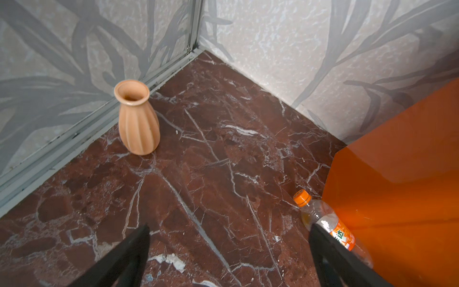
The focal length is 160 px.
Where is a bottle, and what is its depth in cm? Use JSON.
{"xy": [325, 221], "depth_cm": 29.5}
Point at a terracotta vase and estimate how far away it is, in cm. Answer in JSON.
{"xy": [138, 121], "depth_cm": 22.1}
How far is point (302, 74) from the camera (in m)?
0.468
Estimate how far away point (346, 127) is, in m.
0.512
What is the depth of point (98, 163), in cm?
26.7
